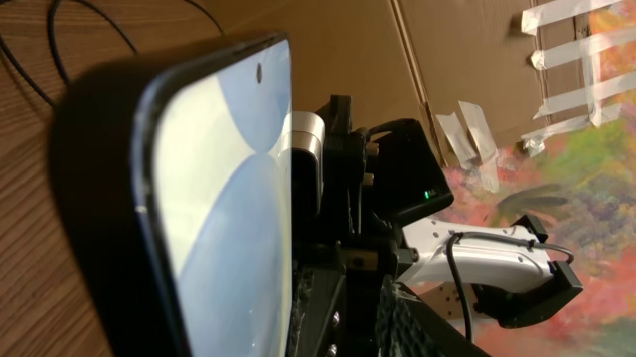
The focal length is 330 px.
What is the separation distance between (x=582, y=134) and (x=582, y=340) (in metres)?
0.969

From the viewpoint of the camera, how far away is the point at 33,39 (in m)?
0.333

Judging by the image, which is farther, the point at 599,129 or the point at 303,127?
the point at 599,129

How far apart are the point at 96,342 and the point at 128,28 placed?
0.433 meters

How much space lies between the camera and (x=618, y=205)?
106.3cm

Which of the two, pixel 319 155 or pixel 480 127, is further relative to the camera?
pixel 480 127

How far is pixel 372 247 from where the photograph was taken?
17.0 cm

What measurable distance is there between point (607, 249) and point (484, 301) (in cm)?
110.6

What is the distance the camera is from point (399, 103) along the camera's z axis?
919 millimetres

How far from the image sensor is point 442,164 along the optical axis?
1009 mm

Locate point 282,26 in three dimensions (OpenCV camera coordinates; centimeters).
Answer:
(-9.2, -39.0, 83.4)

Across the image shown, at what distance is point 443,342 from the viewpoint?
0.062 metres

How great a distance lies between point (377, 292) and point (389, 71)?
808 mm

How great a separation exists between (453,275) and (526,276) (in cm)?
9.3

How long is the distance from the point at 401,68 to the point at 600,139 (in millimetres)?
648

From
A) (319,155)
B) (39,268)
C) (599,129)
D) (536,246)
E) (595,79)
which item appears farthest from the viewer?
(599,129)

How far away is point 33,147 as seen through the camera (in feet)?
0.971

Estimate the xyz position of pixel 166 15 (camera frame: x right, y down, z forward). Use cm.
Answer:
(-28.5, -30.6, 60.7)

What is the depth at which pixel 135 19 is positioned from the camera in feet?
1.683

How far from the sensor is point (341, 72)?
88.1 cm

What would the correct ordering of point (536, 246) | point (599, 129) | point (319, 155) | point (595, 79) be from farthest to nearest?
point (599, 129) > point (595, 79) > point (536, 246) > point (319, 155)

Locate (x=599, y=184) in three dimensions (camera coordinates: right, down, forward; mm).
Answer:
(899, 18, 1031)

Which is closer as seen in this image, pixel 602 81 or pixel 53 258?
pixel 53 258
